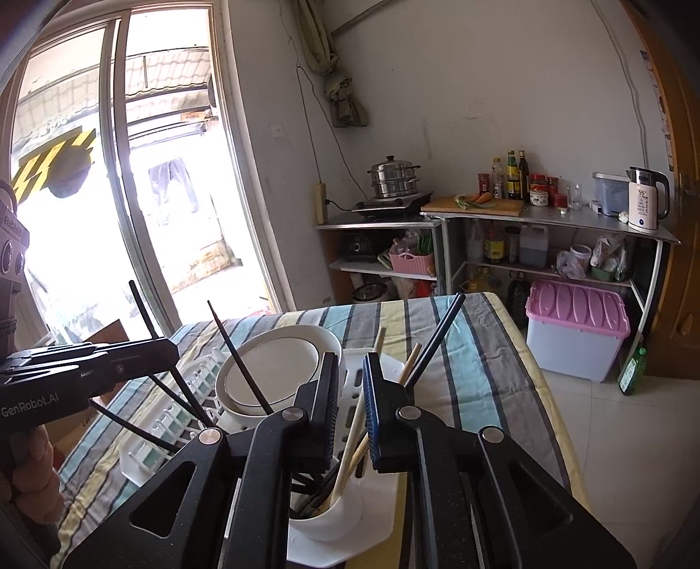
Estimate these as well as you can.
In this picture, how far from the camera is pixel 485,293?
=> About 47.4 centimeters.
Would pixel 144,272 be more than 60 centimeters from the camera in this shot? Return a boolean.
=> True
Estimate the camera's range to pixel 296,88.
=> About 119.5 centimeters.
How far off is pixel 263,137 from whoever took this picture?
=> About 116.8 centimeters.
